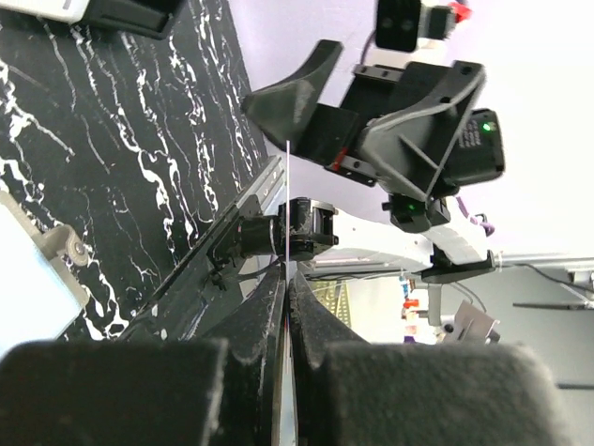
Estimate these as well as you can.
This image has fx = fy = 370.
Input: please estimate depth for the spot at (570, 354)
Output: 3057 millimetres.
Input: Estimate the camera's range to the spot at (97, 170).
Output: 322 millimetres.
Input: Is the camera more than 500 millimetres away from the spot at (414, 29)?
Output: Nope.
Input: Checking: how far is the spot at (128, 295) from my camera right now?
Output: 342 millimetres.
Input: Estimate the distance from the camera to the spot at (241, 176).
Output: 624 millimetres.
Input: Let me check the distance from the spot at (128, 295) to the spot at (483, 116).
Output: 359 millimetres.
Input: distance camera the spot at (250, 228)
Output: 551 millimetres.
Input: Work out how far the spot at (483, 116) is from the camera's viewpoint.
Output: 318 millimetres.
